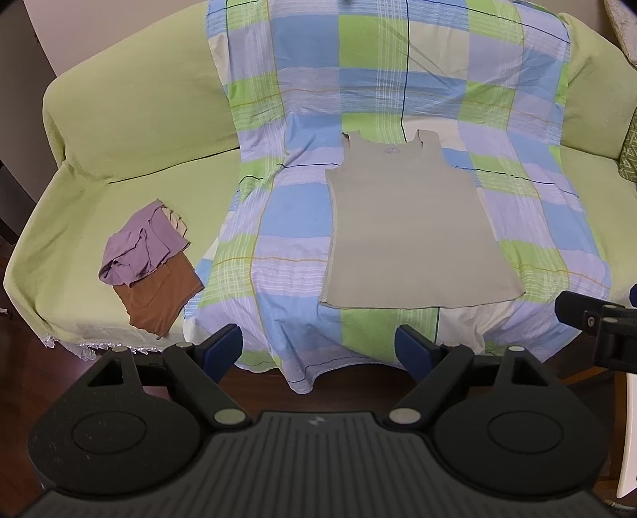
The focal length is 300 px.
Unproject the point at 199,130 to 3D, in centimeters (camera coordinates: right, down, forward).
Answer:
(-37.2, -40.0, 78.6)

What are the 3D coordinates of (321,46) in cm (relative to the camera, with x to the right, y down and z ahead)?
(-0.1, -52.6, 59.0)

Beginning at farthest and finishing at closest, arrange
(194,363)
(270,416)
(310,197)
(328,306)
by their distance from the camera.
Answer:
1. (310,197)
2. (328,306)
3. (194,363)
4. (270,416)

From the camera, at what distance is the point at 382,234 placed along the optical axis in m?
0.553

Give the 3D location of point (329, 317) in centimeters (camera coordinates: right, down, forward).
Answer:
(1.2, 9.2, 49.3)

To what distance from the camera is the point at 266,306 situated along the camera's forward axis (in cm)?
51.5

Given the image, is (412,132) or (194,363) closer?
(194,363)

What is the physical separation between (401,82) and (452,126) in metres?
0.192

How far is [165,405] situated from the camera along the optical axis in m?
0.061

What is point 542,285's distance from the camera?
1.515ft

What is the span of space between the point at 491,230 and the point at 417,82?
1.407 ft

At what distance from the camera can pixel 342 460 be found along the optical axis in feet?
0.161

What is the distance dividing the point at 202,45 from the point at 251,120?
268 millimetres

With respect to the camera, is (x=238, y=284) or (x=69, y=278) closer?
(x=238, y=284)

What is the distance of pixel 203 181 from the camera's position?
785mm

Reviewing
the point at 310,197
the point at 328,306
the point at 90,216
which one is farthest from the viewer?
the point at 90,216

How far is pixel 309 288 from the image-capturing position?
50.6 centimetres

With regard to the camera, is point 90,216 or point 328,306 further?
point 90,216

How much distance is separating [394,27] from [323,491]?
79.4 cm

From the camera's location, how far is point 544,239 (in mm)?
517

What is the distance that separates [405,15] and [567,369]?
1.175 m

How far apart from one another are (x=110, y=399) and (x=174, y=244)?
0.685m

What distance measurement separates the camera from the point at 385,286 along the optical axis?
49.6 cm
